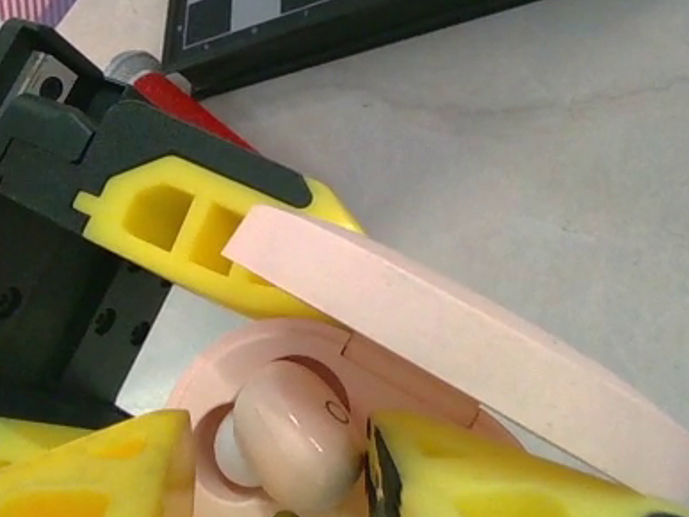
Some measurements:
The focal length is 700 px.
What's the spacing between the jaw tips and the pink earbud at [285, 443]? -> roughly 0.1 cm
